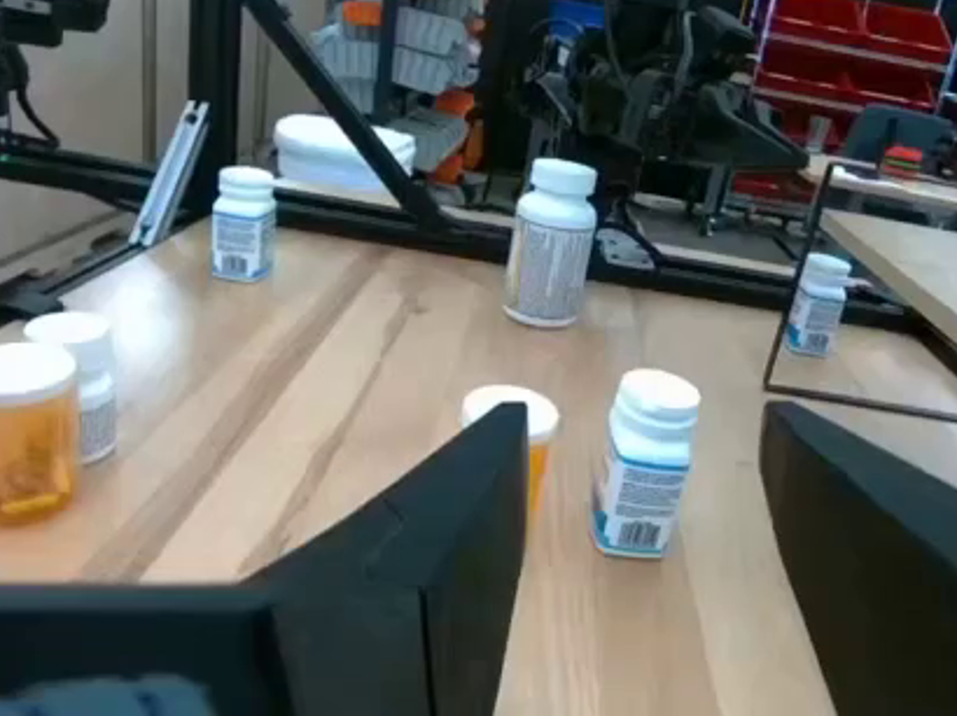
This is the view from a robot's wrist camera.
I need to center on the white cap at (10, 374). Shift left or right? Left
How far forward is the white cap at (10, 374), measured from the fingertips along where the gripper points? About 17.5 cm
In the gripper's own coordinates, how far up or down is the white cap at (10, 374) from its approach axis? Down by 7.9 cm
